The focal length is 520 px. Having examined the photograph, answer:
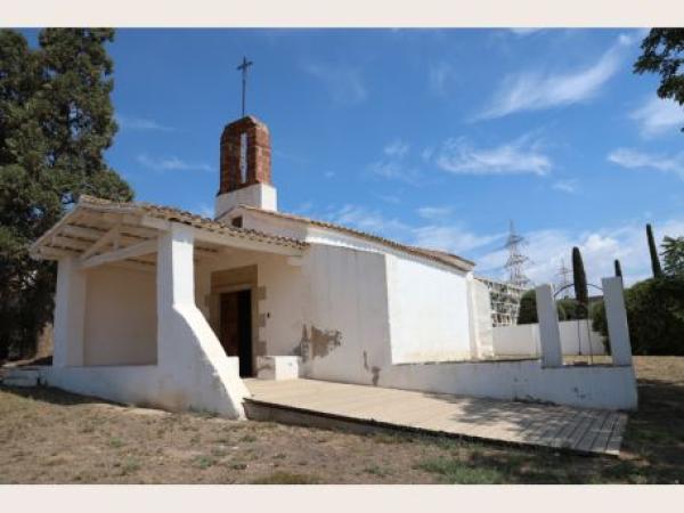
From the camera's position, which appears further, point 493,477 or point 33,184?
point 33,184

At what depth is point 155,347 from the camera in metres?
12.9

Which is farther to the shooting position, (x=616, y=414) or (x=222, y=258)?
(x=222, y=258)

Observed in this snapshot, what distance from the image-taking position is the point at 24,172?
14.0 m

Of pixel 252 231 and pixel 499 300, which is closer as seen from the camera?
pixel 252 231

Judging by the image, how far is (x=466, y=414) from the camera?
22.1ft

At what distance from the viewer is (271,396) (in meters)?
7.70

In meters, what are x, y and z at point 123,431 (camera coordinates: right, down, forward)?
(-2.78, 2.23, 6.62)

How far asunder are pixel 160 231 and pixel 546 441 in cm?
648

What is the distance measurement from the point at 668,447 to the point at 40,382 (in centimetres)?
1124

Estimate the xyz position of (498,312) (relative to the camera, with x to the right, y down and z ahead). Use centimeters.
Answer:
(713, 257, 2364)

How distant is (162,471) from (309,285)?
6.27m

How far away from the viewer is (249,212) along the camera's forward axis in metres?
12.1

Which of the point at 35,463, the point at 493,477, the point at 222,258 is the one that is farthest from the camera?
the point at 222,258

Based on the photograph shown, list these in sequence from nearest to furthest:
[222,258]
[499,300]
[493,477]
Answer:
1. [493,477]
2. [222,258]
3. [499,300]

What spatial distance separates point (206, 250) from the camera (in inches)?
469

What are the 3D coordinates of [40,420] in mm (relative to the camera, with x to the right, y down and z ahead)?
(-4297, 2331, 7406)

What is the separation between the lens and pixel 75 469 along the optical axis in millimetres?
4867

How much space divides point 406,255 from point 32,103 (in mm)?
11517

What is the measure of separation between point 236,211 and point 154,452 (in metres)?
7.55

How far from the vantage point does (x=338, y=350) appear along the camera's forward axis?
10.2 metres

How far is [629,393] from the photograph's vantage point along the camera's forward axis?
727 cm

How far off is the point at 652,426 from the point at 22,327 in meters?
16.5
